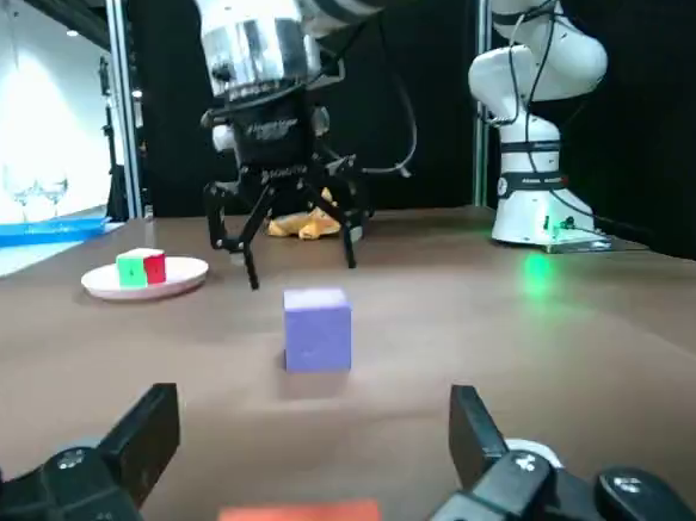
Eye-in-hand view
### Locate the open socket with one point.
Not in this picture

